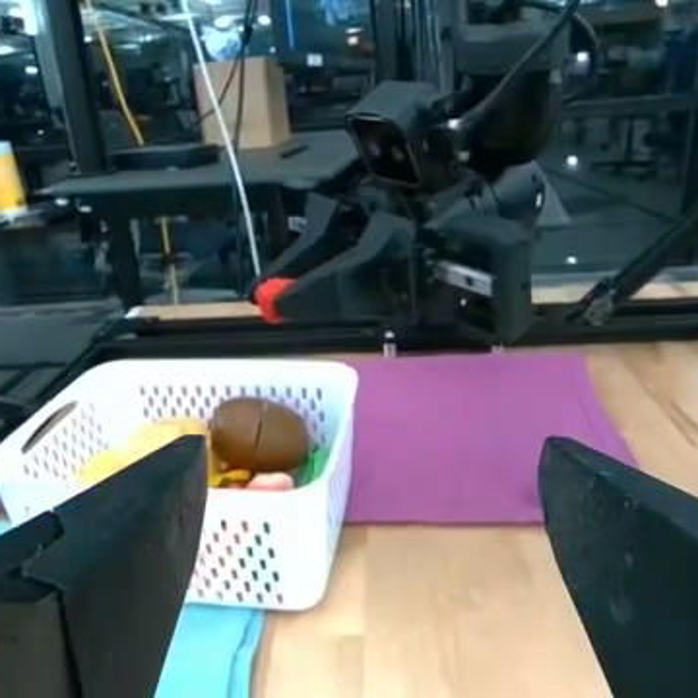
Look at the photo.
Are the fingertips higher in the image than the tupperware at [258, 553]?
Yes.
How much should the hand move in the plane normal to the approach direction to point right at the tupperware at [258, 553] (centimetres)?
You'd move 4.1 centimetres left and 14.5 centimetres down.
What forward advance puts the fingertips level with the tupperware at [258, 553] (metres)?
Looks like 0.165 metres.
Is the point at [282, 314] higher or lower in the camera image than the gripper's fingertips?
The point at [282, 314] is higher in the camera image.
